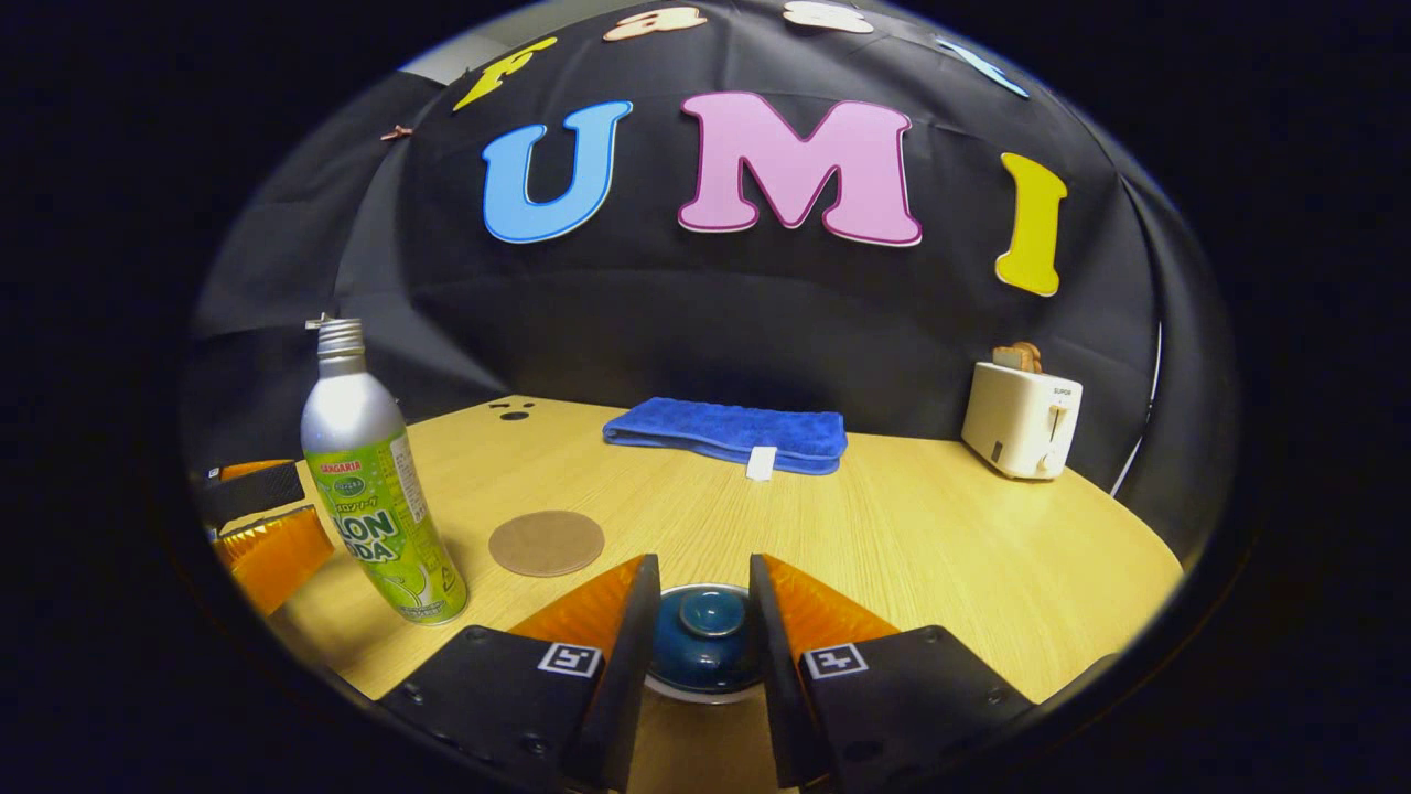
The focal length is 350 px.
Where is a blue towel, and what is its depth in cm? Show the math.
Position in the image: (718, 431)
Endpoints: (607, 424), (845, 445)
Size in the image = sqrt((845 - 607)^2 + (445 - 424)^2) = 239 px
Actual size: about 35.3 cm
Distance from the camera = focal length * actual size / size in the image = 350 * 35.3 / 239 = 51.7 cm
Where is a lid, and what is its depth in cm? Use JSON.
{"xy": [702, 643], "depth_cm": 10.5}
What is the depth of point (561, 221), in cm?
52.9
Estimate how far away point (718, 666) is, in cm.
9.5
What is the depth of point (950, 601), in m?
0.17
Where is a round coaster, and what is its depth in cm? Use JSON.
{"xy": [546, 544], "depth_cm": 24.4}
